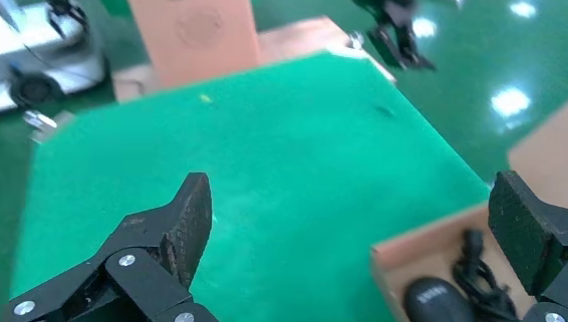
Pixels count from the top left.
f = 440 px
Input: the depth at the box at pixel [398, 255]? Tell me briefly.
Output: Somewhere near 17.2 inches.
